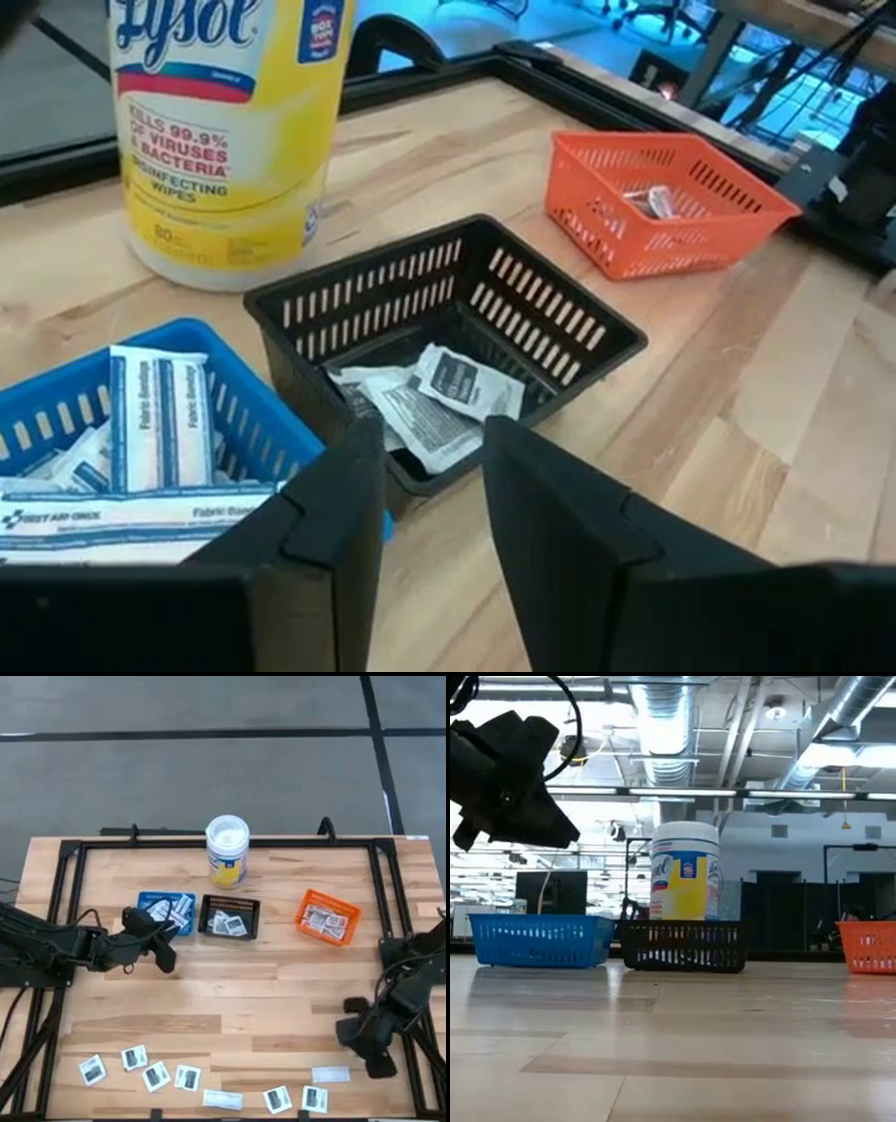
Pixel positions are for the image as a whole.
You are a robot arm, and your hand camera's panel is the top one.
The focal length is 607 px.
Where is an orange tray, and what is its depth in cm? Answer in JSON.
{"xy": [676, 194], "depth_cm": 51.2}
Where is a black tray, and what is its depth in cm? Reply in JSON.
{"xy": [482, 301], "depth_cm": 35.4}
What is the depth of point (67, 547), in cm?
18.7
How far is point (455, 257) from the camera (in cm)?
34.1
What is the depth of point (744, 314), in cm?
43.0
